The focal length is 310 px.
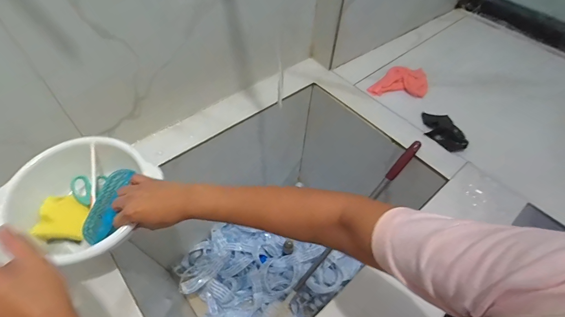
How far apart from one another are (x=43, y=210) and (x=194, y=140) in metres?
0.292

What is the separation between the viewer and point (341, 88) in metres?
0.782

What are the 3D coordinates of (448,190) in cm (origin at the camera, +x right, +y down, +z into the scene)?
(34.7, 6.7, 64.5)

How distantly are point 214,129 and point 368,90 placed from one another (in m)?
0.398

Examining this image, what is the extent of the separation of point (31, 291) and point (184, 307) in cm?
58.3

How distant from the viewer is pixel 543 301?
18.2 centimetres

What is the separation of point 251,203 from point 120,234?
20.3cm

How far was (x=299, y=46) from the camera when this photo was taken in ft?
2.689

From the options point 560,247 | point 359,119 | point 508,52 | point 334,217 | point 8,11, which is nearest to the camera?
point 560,247

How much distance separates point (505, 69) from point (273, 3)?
2.809 feet

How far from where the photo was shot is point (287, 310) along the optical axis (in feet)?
2.614

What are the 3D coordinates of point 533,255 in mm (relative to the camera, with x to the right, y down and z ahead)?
(164, 64, 201)

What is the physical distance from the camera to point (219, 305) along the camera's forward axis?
80.6cm

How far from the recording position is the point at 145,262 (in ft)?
2.467

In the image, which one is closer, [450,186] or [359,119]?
[450,186]

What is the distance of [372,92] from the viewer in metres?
0.778

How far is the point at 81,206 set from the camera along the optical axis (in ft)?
1.639

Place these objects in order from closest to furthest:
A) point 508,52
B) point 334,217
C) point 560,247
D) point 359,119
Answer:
point 560,247 → point 334,217 → point 359,119 → point 508,52

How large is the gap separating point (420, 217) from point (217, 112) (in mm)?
547

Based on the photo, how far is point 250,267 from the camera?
875 millimetres

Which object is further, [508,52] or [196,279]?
[508,52]

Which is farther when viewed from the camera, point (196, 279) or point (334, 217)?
point (196, 279)

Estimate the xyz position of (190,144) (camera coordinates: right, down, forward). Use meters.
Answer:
(-0.201, -0.031, 0.672)
